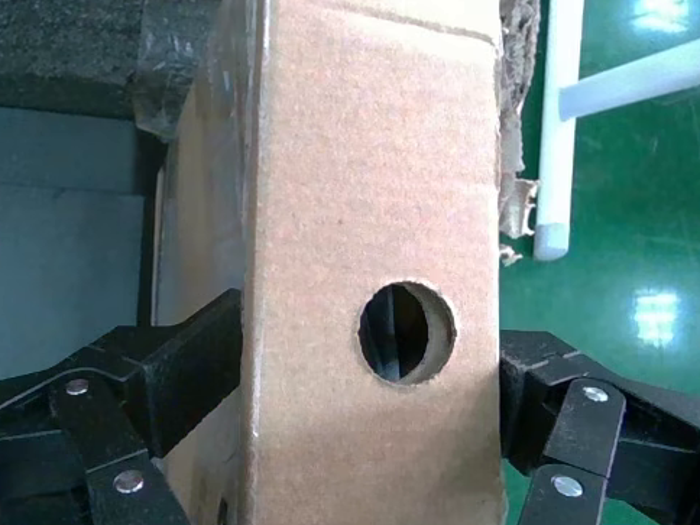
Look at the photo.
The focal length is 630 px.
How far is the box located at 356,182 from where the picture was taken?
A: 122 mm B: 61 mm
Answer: A
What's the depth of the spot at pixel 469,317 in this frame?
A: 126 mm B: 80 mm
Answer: A
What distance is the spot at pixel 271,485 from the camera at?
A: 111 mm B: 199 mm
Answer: A
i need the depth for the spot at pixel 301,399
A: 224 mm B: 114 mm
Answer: B
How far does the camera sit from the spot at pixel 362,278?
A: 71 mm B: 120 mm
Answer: B
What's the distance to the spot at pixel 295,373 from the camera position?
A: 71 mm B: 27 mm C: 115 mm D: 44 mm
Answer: C
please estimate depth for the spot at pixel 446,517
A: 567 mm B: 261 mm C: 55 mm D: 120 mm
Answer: D
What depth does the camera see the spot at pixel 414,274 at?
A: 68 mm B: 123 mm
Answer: B
